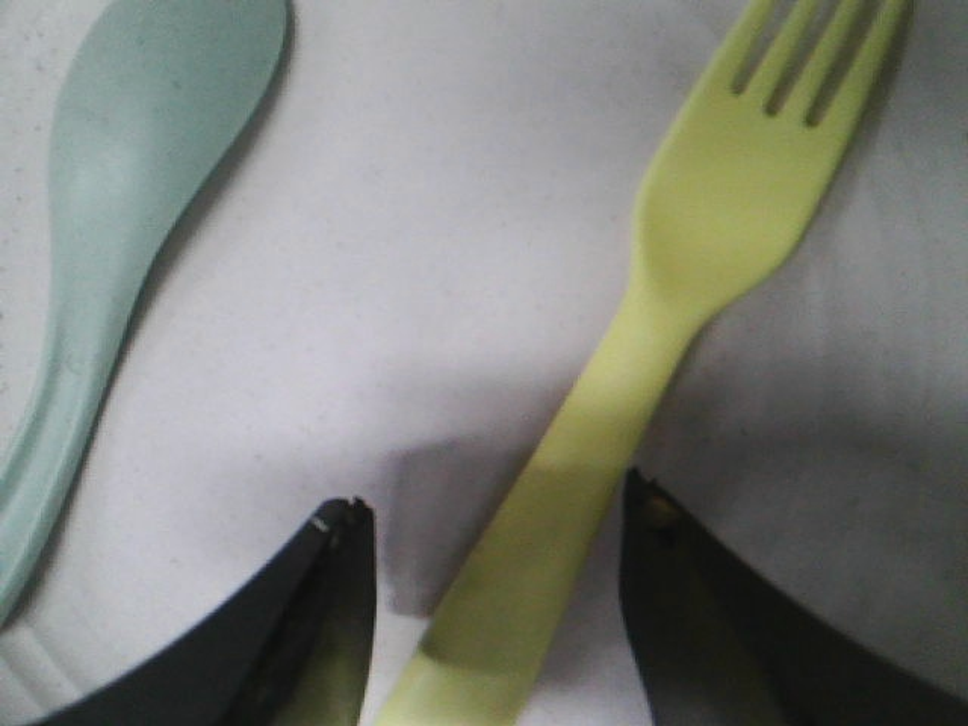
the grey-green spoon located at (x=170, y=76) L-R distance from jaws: left by 5.7 centimetres
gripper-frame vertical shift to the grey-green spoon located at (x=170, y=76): up by 6.9 centimetres
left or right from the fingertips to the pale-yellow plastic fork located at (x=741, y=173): right
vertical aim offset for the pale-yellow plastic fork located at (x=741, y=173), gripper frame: up by 5.5 centimetres
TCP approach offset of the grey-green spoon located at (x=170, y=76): 4.0 centimetres
